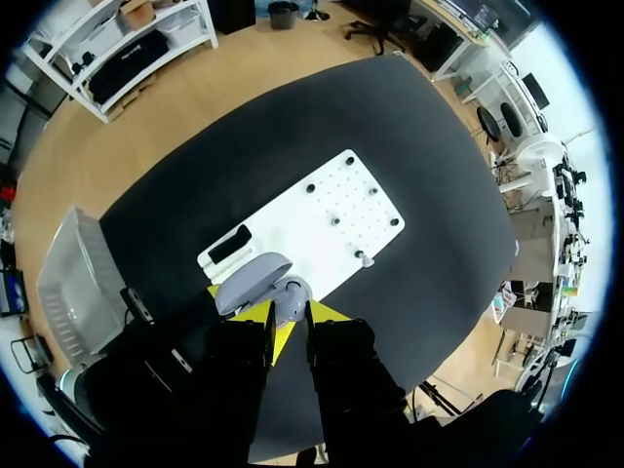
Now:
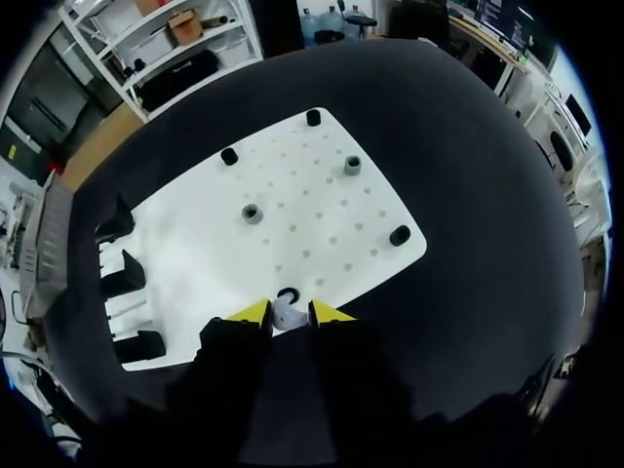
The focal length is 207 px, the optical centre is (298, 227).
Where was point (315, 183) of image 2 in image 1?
[357, 201]
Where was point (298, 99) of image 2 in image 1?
[331, 139]
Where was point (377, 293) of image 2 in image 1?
[388, 246]
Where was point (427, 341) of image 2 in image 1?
[409, 264]
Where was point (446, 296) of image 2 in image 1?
[414, 244]
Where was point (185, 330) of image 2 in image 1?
[310, 287]
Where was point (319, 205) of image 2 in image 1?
[361, 212]
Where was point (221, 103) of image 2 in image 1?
[272, 135]
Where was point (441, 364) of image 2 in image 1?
[417, 274]
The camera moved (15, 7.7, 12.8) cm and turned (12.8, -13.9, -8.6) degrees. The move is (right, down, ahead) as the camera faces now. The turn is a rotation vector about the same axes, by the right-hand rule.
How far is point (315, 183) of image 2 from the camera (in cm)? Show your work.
In image 1: (357, 201)
Lens distortion: small
With the camera's turn undone = (357, 201) rotated by (-12.8, 13.9, 8.6) degrees = (417, 261)
Disparity in x = 417 - 315 = 102 px
Pixels from centre = 417 - 298 = 119 px
Depth = (focal length × move right - pixels from centre × move ahead) / disparity = (207 × 15 - 119 × 12.8) / 102 = (3105 - 1523.2) / 102 = 1581.8 / 102 = 15.5 cm
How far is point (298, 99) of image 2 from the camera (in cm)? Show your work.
In image 1: (331, 139)
Lens distortion: too large to triangulate
Depth ≈ 19.2 cm
